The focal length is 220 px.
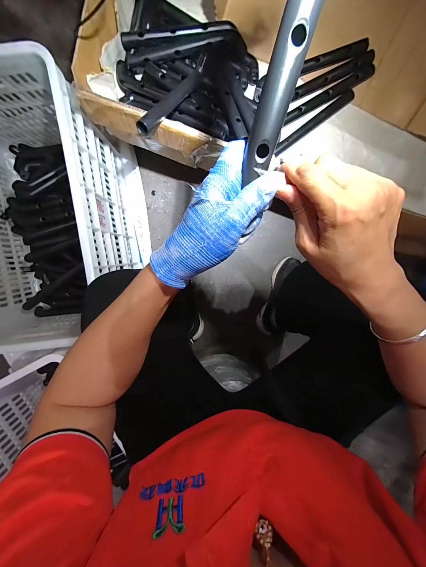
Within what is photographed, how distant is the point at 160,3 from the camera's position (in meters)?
0.480

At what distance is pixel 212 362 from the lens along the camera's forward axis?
678 millimetres

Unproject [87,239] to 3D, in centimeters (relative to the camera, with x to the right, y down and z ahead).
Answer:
(-24.3, -8.5, 43.2)

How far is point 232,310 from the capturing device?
767 millimetres

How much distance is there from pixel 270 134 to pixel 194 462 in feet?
1.028

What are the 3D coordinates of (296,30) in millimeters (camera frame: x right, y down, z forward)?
(53, -160, 141)

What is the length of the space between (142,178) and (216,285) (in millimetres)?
423

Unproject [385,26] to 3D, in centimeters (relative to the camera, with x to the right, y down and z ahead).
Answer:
(37.7, -56.3, 49.1)

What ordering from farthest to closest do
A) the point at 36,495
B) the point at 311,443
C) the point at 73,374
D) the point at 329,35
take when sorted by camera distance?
the point at 329,35, the point at 311,443, the point at 73,374, the point at 36,495

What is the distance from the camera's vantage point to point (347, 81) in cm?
49.9

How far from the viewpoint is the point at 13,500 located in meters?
0.171

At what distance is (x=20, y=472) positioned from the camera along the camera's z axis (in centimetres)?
19.1

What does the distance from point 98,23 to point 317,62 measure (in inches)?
17.68

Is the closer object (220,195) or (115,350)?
(220,195)

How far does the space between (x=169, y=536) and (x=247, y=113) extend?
0.623 meters

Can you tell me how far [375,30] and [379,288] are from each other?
0.663 m

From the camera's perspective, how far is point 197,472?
0.221 m

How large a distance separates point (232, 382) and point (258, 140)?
534mm

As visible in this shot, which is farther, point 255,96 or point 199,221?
point 255,96

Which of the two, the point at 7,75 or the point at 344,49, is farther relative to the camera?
the point at 344,49

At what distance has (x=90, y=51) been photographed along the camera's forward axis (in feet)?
1.399

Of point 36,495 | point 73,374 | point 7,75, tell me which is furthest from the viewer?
point 7,75

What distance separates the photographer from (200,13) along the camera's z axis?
1.624 ft
